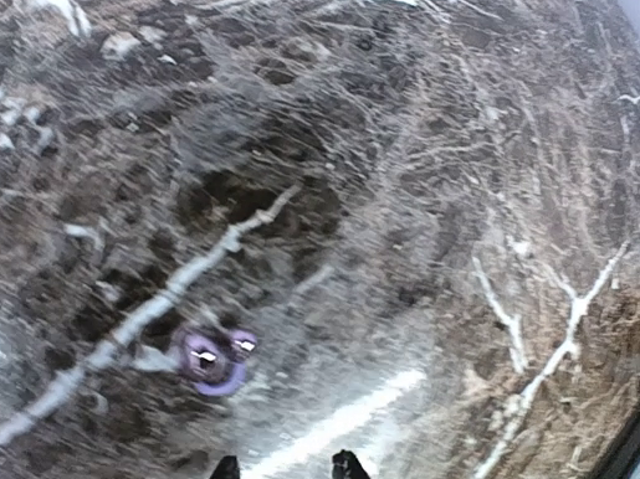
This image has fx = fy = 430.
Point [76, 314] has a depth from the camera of 5.1 inches.
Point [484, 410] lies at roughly 7.5 inches from the camera.
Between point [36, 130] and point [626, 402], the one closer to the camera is point [36, 130].
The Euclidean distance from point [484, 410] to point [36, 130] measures 9.3 inches.
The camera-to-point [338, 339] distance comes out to 6.6 inches.
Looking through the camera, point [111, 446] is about 5.0 inches away.
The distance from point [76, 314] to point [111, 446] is 1.9 inches.
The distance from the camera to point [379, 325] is 7.0 inches.
